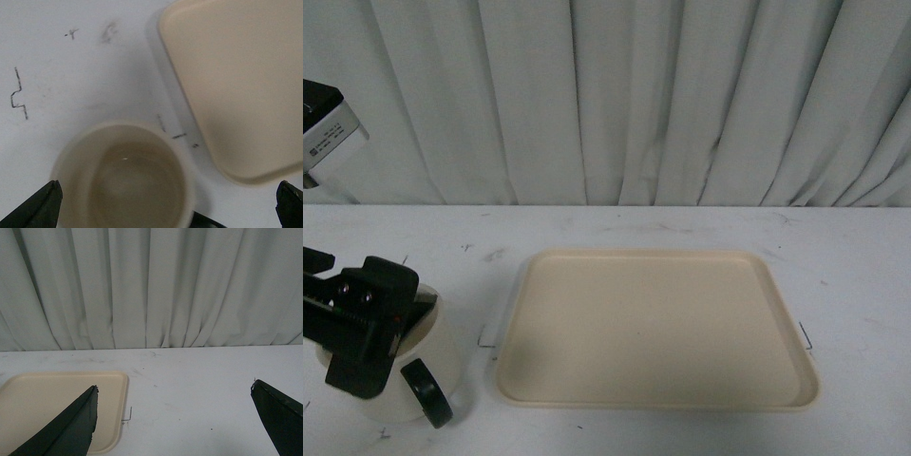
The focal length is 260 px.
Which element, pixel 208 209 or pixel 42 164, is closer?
pixel 208 209

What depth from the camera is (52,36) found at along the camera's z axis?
0.32 metres

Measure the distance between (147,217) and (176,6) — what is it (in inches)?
9.18

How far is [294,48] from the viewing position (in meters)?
0.29

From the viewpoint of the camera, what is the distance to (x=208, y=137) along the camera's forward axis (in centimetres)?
25.8

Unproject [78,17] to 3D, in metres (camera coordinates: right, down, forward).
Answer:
(-0.090, -0.119, 0.328)

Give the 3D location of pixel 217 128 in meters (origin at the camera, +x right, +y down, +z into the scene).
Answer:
(0.064, 0.014, 0.261)

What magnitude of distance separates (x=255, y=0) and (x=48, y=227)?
0.32m

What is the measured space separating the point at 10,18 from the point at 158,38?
0.645ft

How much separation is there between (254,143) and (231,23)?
13.9 cm

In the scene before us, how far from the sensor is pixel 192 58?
29.2cm

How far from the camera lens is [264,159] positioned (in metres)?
0.25

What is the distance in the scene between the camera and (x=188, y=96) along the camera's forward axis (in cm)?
27.1

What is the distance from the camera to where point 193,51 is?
0.968ft

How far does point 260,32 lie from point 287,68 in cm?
5.0

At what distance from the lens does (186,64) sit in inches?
11.41

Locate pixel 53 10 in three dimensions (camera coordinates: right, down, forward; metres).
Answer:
(-0.125, -0.131, 0.335)

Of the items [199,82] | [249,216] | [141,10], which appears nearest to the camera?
[249,216]

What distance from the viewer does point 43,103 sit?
28.8cm

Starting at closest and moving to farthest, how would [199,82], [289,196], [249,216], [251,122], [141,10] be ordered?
[289,196] < [249,216] < [251,122] < [199,82] < [141,10]

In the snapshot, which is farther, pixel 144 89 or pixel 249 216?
pixel 144 89

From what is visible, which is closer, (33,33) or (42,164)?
(42,164)

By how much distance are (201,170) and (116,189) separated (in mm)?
83
